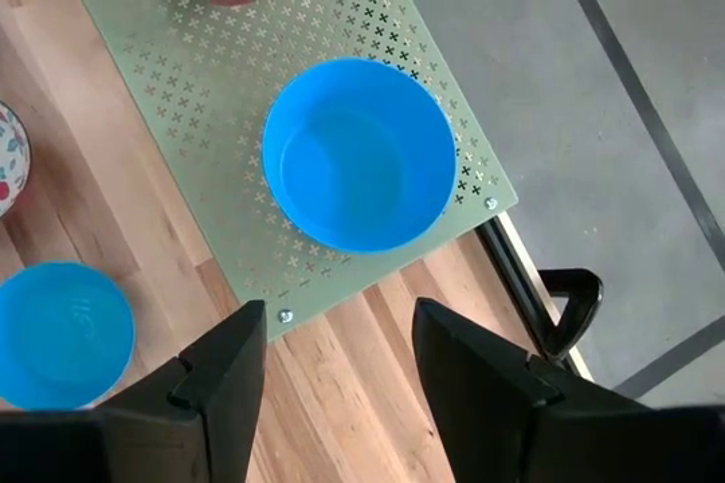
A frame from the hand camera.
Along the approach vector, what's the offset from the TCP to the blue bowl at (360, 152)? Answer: 0.210 m.
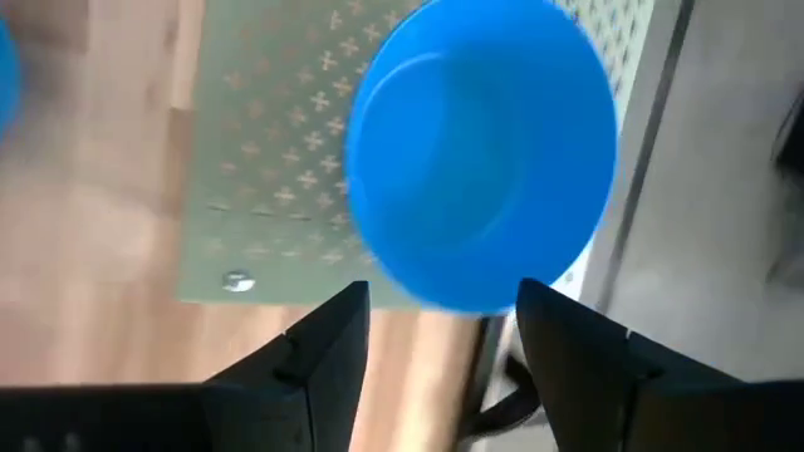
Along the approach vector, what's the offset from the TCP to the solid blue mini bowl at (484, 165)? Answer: 0.100 m.
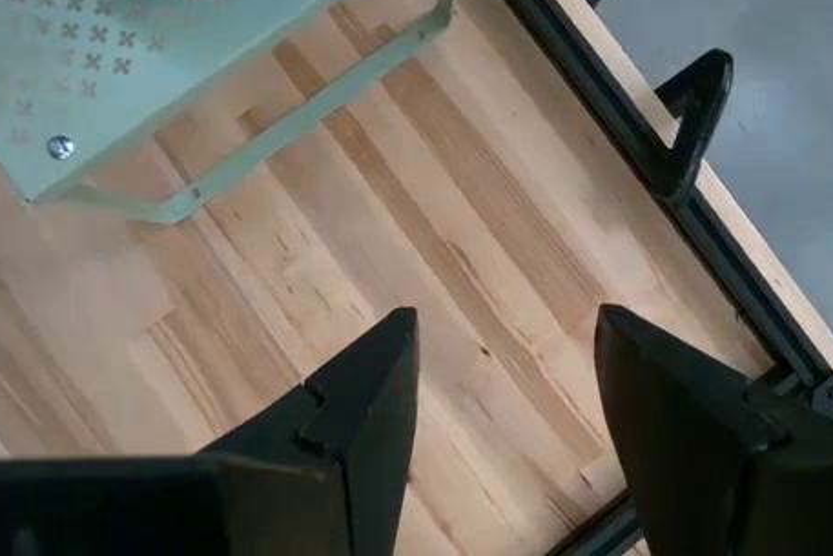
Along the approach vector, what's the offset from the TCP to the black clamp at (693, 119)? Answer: 0.257 m.
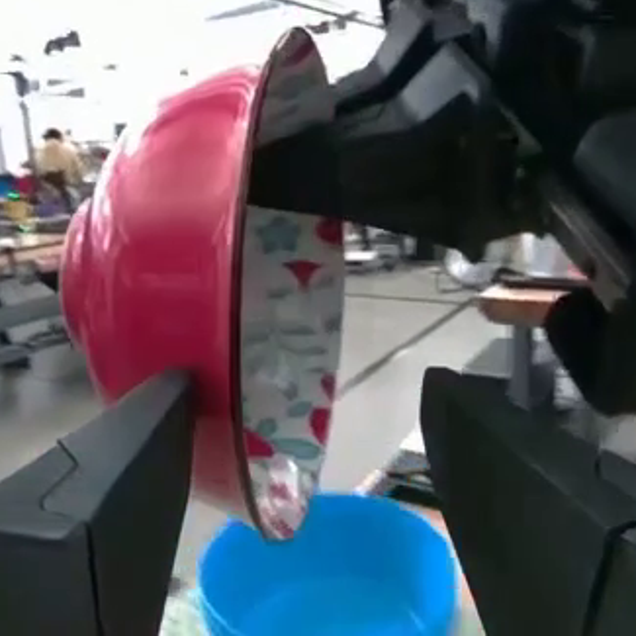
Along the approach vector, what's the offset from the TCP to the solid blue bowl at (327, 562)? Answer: 0.174 m.
